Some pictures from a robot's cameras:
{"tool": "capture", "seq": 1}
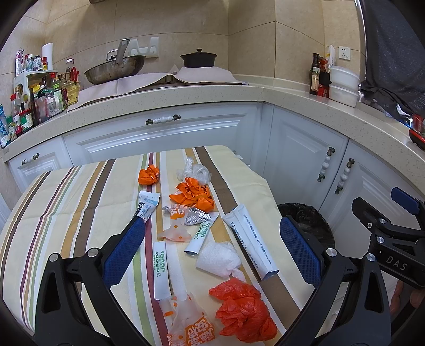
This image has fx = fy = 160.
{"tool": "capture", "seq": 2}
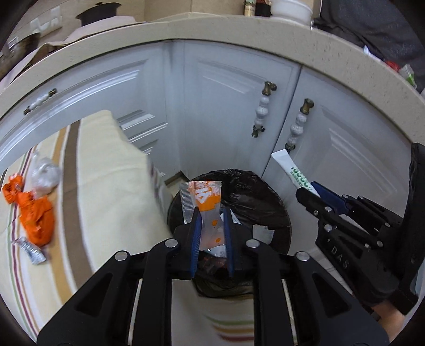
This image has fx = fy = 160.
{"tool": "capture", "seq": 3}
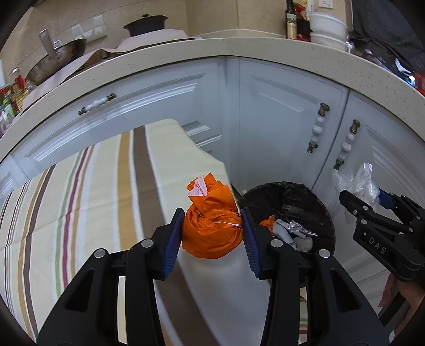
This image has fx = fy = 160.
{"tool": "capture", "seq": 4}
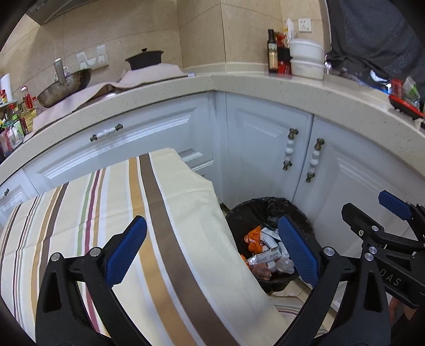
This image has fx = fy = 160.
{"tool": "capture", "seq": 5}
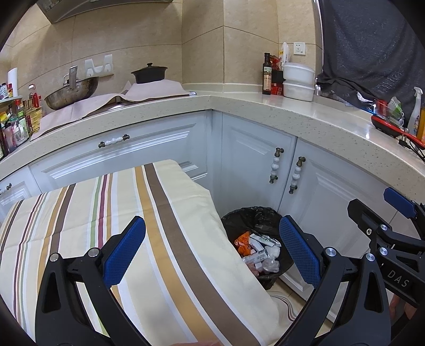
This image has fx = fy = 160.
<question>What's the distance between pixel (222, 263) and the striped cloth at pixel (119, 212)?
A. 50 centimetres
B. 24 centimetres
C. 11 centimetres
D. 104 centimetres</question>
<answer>B</answer>
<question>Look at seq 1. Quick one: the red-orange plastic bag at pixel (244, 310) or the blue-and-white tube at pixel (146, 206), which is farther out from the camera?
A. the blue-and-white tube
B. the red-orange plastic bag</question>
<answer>A</answer>
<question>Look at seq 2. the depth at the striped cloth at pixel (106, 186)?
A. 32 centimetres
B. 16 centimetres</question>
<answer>B</answer>
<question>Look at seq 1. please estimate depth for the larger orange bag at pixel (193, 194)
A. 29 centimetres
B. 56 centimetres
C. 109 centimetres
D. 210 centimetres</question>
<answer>A</answer>
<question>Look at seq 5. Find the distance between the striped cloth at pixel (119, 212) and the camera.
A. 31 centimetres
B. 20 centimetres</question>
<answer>A</answer>
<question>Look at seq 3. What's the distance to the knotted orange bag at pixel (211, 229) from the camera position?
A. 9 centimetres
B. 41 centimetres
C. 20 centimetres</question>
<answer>A</answer>
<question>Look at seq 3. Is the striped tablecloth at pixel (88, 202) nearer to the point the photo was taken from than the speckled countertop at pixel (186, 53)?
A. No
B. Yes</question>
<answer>B</answer>
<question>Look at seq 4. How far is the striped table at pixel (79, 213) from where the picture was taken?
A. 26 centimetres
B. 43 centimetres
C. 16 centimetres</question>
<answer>A</answer>
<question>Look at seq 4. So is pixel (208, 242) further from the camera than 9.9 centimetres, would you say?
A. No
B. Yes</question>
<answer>B</answer>
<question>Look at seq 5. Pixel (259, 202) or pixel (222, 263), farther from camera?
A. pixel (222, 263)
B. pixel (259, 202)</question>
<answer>B</answer>
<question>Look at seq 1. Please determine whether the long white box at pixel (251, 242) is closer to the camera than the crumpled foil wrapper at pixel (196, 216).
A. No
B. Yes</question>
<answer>B</answer>
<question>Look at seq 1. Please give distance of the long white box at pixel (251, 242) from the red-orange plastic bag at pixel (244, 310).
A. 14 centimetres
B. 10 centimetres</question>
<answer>B</answer>
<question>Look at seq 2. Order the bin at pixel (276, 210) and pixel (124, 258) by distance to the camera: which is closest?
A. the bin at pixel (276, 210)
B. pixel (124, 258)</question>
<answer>B</answer>
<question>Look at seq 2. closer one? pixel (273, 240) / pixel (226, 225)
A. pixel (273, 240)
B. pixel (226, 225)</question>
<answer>B</answer>
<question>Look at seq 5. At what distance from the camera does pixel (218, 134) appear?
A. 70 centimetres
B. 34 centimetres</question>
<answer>A</answer>
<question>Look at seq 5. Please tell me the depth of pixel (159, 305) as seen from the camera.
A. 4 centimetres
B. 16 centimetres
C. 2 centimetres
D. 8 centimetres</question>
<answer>B</answer>
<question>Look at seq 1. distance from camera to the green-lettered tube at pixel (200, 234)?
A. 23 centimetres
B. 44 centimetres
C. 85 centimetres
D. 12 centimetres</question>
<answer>A</answer>
